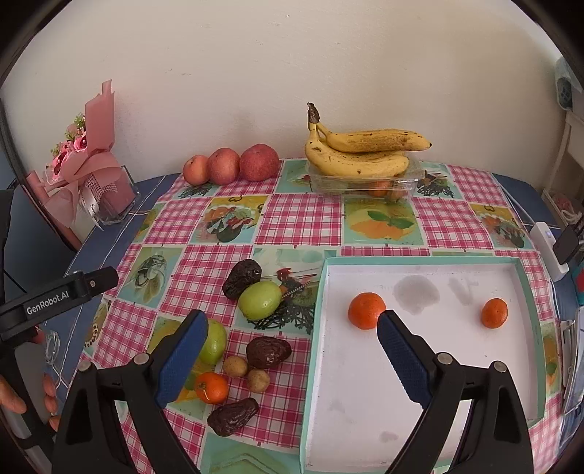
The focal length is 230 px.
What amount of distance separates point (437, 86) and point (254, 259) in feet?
1.533

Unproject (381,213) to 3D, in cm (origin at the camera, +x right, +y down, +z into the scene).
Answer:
(13.7, -5.7, 31.7)

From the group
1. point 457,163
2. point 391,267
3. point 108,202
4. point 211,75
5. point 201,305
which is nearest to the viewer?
point 391,267

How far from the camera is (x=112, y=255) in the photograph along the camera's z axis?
376 millimetres

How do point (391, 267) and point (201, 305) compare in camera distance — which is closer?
point (391, 267)

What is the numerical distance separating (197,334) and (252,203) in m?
0.311

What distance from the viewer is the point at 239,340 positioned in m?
0.238

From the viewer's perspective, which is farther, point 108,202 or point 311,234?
point 108,202

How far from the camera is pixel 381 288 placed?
0.802ft

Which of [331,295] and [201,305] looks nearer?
[331,295]

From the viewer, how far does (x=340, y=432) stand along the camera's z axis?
157mm

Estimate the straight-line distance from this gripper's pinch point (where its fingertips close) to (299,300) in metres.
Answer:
0.133

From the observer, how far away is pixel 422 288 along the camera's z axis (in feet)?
0.763

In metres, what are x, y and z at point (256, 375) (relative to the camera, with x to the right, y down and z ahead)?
(-0.033, 0.121, 0.192)

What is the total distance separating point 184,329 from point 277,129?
0.447m

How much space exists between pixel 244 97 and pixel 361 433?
56.3 centimetres

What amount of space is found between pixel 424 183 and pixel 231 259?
1.203 feet

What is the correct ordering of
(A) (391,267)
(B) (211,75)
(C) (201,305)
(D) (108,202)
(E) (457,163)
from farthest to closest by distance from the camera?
(D) (108,202) → (E) (457,163) → (B) (211,75) → (C) (201,305) → (A) (391,267)

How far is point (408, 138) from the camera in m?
0.286

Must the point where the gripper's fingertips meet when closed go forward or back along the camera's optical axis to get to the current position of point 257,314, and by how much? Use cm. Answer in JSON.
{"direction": "forward", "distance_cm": 10.1}

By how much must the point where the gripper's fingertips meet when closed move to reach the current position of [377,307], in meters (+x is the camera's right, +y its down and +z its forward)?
(0.083, 0.018, 0.071)

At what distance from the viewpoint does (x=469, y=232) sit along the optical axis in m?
0.259

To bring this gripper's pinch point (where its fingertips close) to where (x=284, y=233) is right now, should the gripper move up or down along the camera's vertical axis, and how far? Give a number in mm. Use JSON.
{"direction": "up", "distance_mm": 62}

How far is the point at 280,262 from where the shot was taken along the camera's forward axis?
294 millimetres

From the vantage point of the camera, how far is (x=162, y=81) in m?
0.341

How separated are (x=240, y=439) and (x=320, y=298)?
177mm

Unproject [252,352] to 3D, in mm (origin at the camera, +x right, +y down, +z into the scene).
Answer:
(-38, 100, 202)
